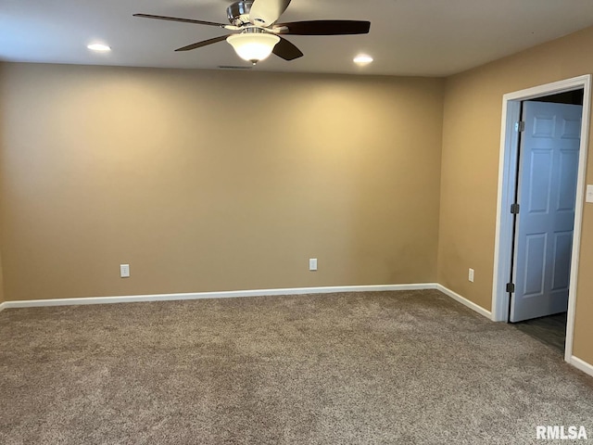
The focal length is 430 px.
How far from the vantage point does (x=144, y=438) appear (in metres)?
2.20

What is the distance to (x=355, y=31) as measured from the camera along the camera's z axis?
7.23 feet

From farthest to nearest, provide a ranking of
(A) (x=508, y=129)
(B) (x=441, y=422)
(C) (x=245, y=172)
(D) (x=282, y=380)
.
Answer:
(C) (x=245, y=172) → (A) (x=508, y=129) → (D) (x=282, y=380) → (B) (x=441, y=422)

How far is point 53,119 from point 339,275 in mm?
3278

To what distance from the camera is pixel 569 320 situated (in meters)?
3.04

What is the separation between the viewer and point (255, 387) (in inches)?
107

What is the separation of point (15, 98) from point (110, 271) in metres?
1.84

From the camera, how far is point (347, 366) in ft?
9.82

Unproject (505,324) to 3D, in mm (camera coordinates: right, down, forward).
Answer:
(1859, 911, 3803)

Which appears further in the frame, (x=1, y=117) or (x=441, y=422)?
(x=1, y=117)

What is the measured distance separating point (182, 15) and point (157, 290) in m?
2.78

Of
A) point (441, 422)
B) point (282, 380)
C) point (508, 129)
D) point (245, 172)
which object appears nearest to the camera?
point (441, 422)

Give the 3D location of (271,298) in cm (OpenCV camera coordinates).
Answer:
(-27, 80, 454)

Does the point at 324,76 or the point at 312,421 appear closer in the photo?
the point at 312,421

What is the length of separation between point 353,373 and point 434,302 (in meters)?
1.86

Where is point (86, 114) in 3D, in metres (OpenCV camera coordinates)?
(-2.02, -1.04, 4.12)

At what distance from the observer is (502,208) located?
377cm

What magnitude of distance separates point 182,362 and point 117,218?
1878 millimetres

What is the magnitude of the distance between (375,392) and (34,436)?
1.90 m

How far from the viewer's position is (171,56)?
12.1 feet

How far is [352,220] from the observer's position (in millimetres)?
4676

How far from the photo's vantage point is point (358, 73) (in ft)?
14.7

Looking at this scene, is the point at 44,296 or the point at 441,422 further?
the point at 44,296
